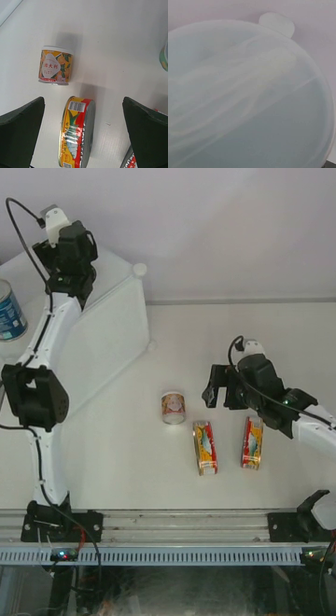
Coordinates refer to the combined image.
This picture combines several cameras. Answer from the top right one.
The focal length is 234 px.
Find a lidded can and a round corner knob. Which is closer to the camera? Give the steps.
Lidded can: pixel (226, 112), depth ≈ 7.3 cm
Round corner knob: pixel (277, 21), depth ≈ 22.1 cm
Depths: 7.3 < 22.1
Closer: lidded can
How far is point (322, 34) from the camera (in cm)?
21.8
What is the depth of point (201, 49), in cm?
8.5
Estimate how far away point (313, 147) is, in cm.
7.2
